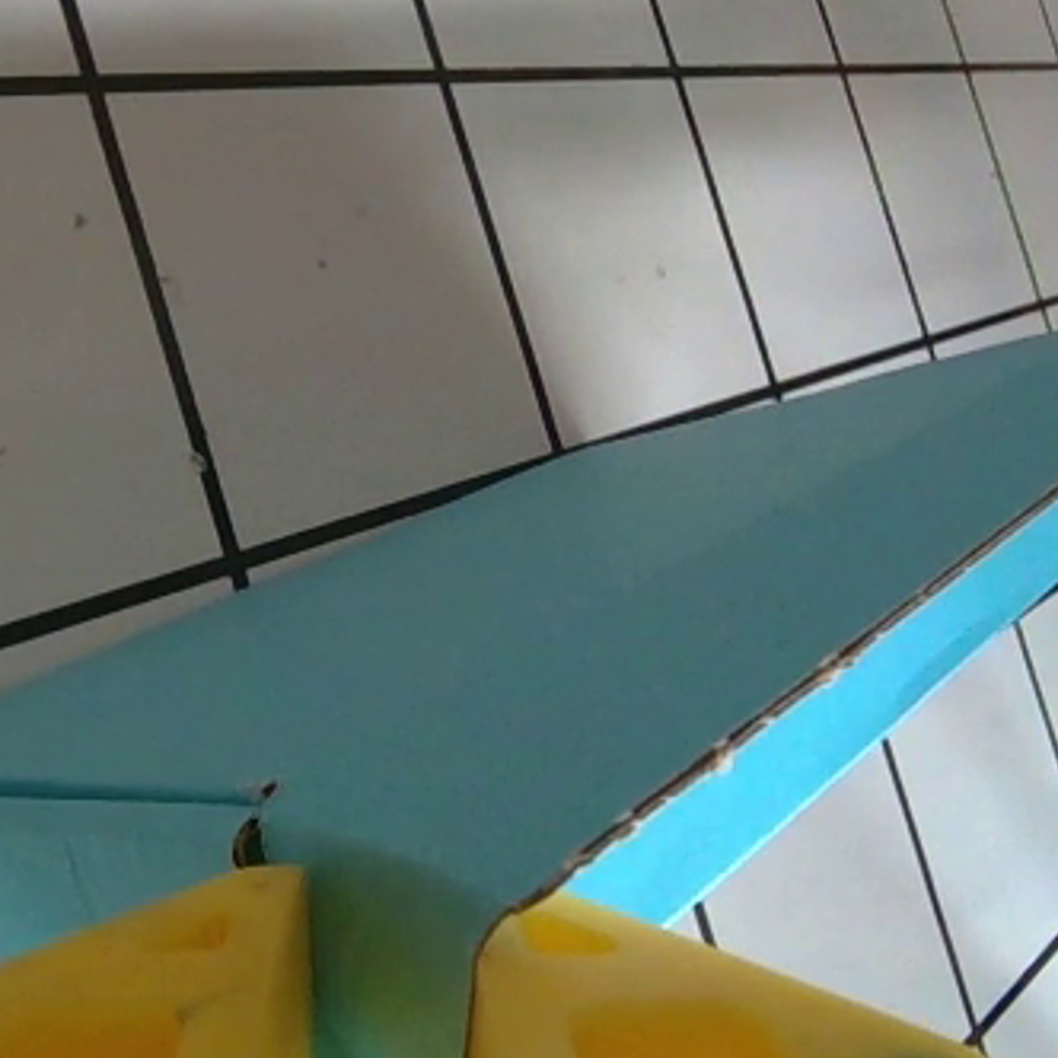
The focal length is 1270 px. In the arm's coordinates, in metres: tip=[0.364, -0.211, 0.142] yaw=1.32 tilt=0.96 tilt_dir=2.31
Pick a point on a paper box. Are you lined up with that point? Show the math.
Paper box: pixel (613, 626)
Where the gripper would land if lowered straight down: (373, 931)
Gap right in the image ≈ 0.043 m
Gap up in the image ≈ 0.029 m
Image right, in the arm's axes = (cos(yaw), sin(yaw)) = (cos(1.32), sin(1.32)) = (0.248, 0.969)
Image up, in the arm's axes = (-sin(yaw), cos(yaw)) = (-0.969, 0.248)
Move = gap right * image right + gap up * image up = 0.043 * (0.248, 0.969) + 0.029 * (-0.969, 0.248) = (-0.017, 0.049) m
Goal = tip + move = (0.364, -0.211) + (-0.017, 0.049) = (0.347, -0.162) m
Distance to move = sqrt((-0.017)^2 + 0.049^2) = 0.052 m
Lined up (within 0.02 m)? 0.052 >= 0.02, so no
